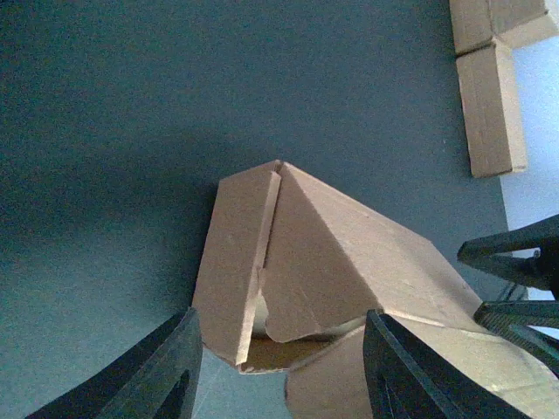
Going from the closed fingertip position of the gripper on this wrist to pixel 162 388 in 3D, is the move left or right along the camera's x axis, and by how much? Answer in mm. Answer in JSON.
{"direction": "left", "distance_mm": 25}

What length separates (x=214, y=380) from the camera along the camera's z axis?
19.6 cm

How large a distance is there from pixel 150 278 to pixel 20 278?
0.055m

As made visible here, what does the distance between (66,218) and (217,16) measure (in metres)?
0.156

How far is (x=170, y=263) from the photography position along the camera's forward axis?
18.5 centimetres

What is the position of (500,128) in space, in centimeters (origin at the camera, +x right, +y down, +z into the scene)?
(31.6, -12.0, 48.8)

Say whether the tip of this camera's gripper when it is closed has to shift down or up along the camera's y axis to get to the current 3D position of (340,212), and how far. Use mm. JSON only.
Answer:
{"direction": "up", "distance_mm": 33}

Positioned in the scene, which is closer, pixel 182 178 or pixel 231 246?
pixel 231 246

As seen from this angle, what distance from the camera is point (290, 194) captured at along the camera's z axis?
0.161 m

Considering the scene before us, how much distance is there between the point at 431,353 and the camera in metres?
0.067

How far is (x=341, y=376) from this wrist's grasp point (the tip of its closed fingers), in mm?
25

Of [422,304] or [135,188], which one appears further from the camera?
[135,188]

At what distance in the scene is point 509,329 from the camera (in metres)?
0.184

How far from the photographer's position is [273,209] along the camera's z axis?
0.164 metres

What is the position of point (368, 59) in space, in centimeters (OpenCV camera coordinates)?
(8.8, -15.2, 34.2)

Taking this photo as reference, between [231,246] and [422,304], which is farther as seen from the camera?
[231,246]

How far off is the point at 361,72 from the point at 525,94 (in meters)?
0.444

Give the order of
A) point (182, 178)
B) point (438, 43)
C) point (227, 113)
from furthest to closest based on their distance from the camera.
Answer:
point (438, 43) → point (227, 113) → point (182, 178)

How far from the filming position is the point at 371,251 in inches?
6.18

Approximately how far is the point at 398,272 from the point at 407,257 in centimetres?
3.8

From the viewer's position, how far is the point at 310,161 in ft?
0.882

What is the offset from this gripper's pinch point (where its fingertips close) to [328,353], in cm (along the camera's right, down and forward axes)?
(1.5, 1.2, 1.2)

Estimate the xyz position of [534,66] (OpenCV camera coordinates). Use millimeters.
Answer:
(431, -247, 578)

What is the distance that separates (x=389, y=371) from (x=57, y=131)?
0.165 metres

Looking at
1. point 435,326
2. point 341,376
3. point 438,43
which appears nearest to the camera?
point 341,376

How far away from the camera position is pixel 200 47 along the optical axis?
0.688 ft

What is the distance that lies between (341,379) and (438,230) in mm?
361
